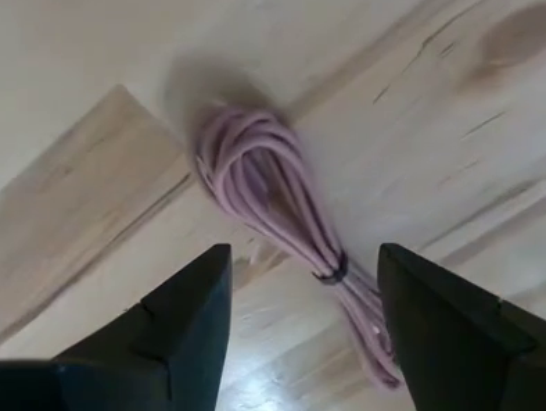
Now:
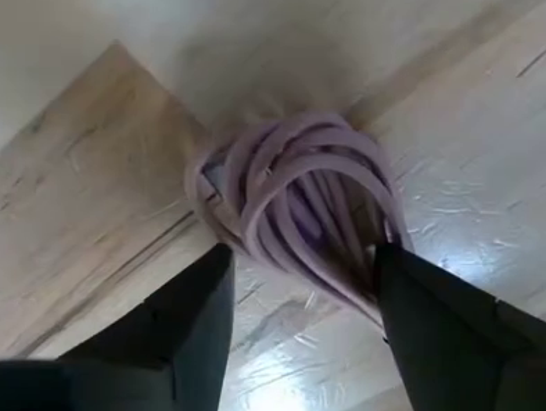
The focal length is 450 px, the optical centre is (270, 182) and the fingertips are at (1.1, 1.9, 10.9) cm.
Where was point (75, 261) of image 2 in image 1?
[87, 228]
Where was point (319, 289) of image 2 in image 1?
[270, 236]
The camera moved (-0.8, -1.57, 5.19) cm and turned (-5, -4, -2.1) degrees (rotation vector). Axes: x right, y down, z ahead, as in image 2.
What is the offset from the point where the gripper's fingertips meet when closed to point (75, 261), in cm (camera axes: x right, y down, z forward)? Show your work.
Same point in image 1: (87, 228)
Lens distortion: small
With the camera's turn undone = (87, 228) rotated by (5, 4, 2.1) degrees = (123, 182)
Parallax in y = 182 - 261 = -79 px
Pixels from centre = 182 - 182 = 0 px
Depth = (focal length × move down - pixels from centre × move ahead) / parallax = (450 × (-1.57) - 0 × 5.19) / (-79) = (-706.5 - 0) / (-79) = -706.5 / (-79) = 8.9 cm
Right of the camera = (x - centre x) × depth / focal length = (75 - 270) × 8.9 / 450 = -3.9 cm
Down from the camera = (y - centre y) × depth / focal length = (261 - 182) × 8.9 / 450 = 1.6 cm
Offset = (right, down, depth) - fingertips = (-3.9, 1.6, 8.9) - (1.1, 1.9, 10.9) = (-5.0, -0.3, -2.0) cm
Between the fingers? maybe
